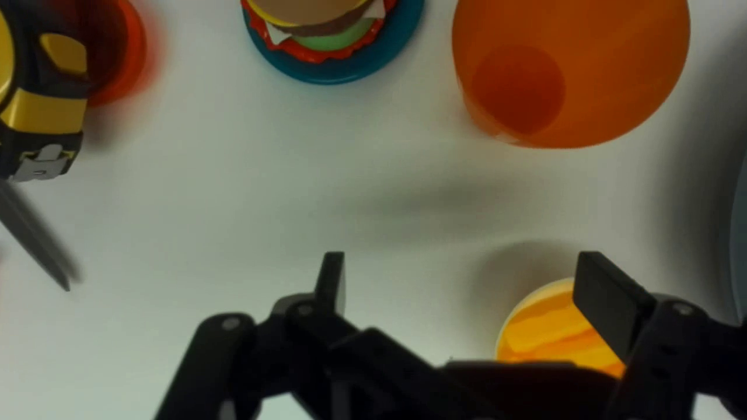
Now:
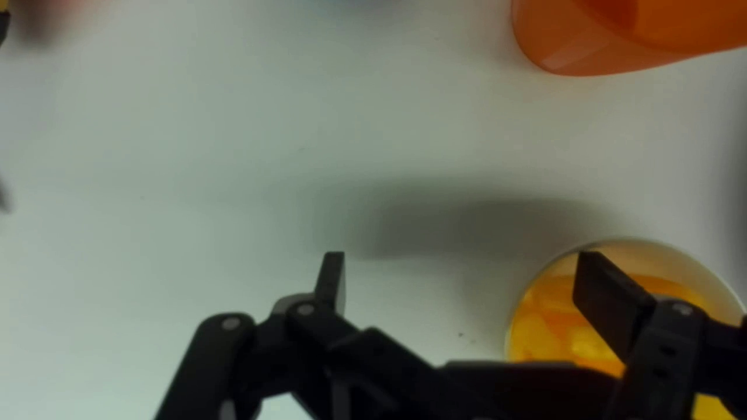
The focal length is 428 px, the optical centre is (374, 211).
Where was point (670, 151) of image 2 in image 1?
[608, 195]
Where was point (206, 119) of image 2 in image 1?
[236, 196]
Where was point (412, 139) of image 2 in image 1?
[400, 199]
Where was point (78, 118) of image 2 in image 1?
[135, 202]
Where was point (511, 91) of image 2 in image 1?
[475, 156]
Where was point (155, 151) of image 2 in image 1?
[196, 225]
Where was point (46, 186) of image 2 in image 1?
[111, 259]
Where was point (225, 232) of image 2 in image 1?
[255, 285]
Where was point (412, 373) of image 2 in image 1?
on the gripper
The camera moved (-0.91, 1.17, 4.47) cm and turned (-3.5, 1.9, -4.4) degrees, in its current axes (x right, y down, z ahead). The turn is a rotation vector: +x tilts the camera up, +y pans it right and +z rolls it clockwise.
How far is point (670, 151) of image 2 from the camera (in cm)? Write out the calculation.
Match in image 1: (608, 195)
Lens distortion: small
Without the rotation = (608, 195) rotated by (3.5, -1.9, 4.4) degrees = (592, 186)
Shift in x = 592 - 670 = -78 px
Pixels from centre = 592 - 374 = 218 px
Depth = (focal length * move right - pixels from centre * move ahead) / shift = (428 * (-0.91) - 218 * 4.47) / (-78) = (-389.48 - 974.46) / (-78) = -1363.94 / (-78) = 17.5 cm
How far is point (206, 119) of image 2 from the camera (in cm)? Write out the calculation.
Match in image 1: (236, 196)
Lens distortion: small
Without the rotation = (236, 196) rotated by (3.5, -1.9, 4.4) degrees = (222, 158)
Shift in y = 158 - 119 = 39 px
Pixels from centre = 158 - 211 = -53 px
Depth = (focal length * move down - pixels from centre * move ahead) / shift = (428 * 1.17 - (-53) * 4.47) / 39 = (500.76 - (-236.91)) / 39 = 737.67 / 39 = 18.9 cm
